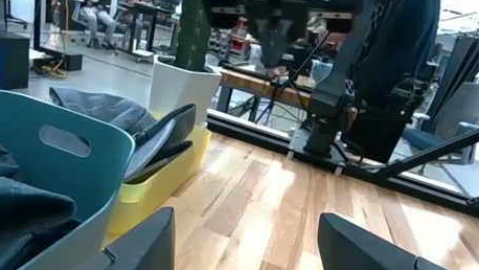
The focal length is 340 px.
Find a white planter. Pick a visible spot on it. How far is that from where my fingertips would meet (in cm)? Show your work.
Where the fingertips would meet: at (261, 229), depth ≈ 11.0 cm
White planter: at (182, 87), depth ≈ 63.0 cm
Forward = object depth − fingertip depth = 63.0 − 11.0 = 52.0 cm
Right of the fingertips ≈ -9.9 cm
Down from the fingertips ≈ -17.4 cm
Straight-line distance = √(forward² + right² + down²) = √(52.0² + (-9.9)² + (-17.4)²) = 55.7 cm
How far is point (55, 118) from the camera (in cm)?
33.6
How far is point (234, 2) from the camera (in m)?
0.42
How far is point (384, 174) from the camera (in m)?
0.73
